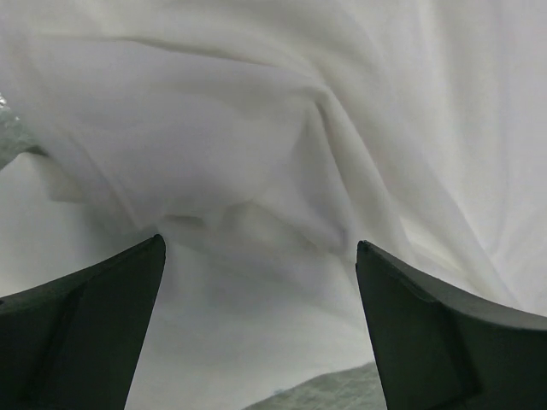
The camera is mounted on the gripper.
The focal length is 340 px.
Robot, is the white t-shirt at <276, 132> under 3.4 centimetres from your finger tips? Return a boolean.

False

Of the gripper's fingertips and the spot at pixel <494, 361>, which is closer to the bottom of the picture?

The spot at pixel <494, 361>

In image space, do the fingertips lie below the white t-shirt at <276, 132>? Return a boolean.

True

